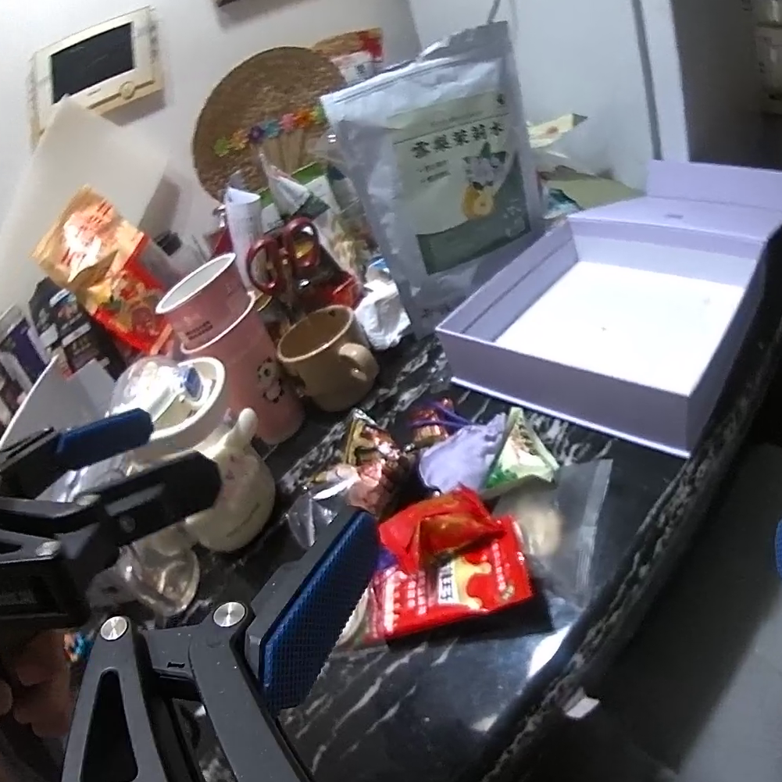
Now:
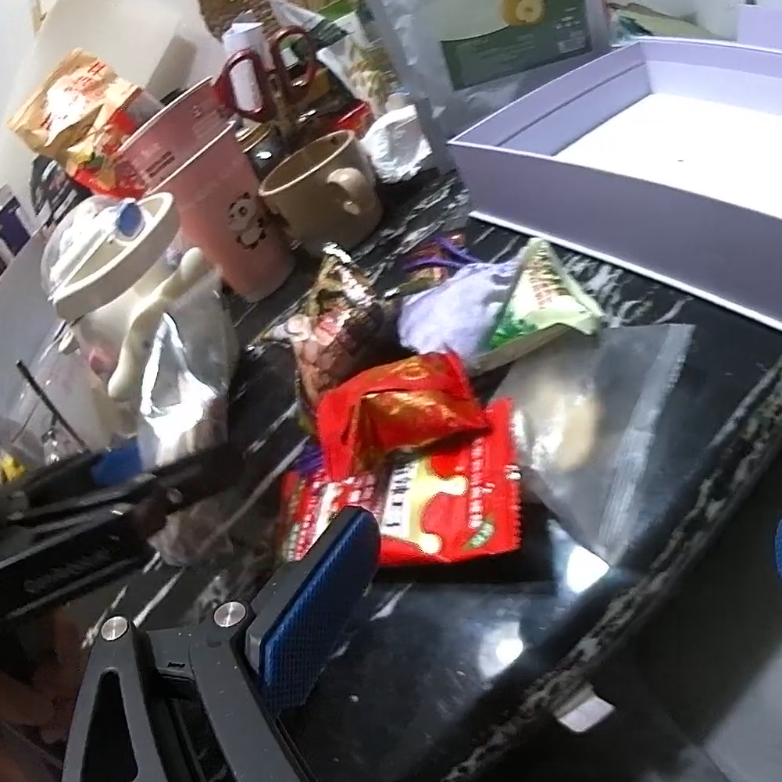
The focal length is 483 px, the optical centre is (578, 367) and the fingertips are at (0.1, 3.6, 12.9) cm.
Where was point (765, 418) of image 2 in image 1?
[670, 512]
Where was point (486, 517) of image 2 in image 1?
[508, 582]
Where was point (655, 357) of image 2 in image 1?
[591, 482]
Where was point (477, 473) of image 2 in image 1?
[498, 559]
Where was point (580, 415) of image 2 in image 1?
[551, 522]
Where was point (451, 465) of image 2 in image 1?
[478, 556]
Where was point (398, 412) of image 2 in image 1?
[445, 527]
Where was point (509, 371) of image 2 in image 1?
[499, 500]
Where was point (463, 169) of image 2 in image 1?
[446, 350]
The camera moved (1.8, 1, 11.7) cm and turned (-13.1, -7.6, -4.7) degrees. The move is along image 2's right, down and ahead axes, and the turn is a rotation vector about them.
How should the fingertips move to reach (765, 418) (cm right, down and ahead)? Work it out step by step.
In image 1: (670, 512)
Lens distortion: too large to triangulate
Estimated depth ≈ 18.4 cm
Right of the camera ≈ 7.6 cm
Down from the camera ≈ 2.0 cm
Offset = (right, down, depth) - fingertips = (7.6, 2.0, 18.4) - (0.1, 3.6, 12.9) = (7.5, -1.6, 5.5) cm
Between the fingers? no
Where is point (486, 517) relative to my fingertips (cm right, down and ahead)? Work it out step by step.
In image 1: (508, 582)
Lens distortion: too large to triangulate
Estimated depth ≈ 14.7 cm
Right of the camera ≈ -3.0 cm
Down from the camera ≈ 4.8 cm
Offset = (right, down, depth) - fingertips = (-3.0, 4.8, 14.7) - (0.1, 3.6, 12.9) = (-3.1, 1.2, 1.8) cm
Between the fingers? maybe
